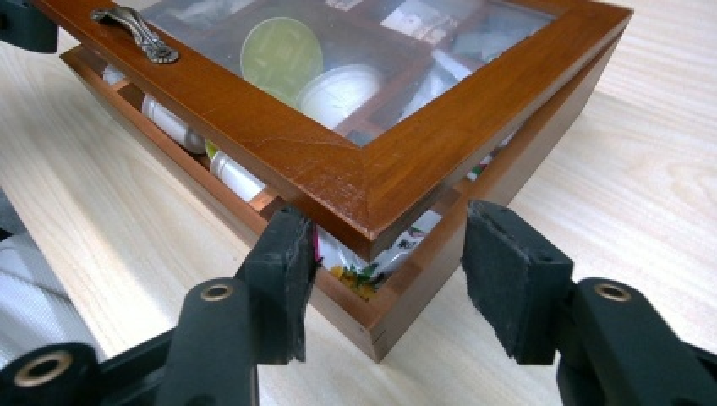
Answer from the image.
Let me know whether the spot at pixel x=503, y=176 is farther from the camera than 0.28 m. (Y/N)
N
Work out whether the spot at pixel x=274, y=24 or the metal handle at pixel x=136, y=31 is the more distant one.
The spot at pixel x=274, y=24 lies farther out.
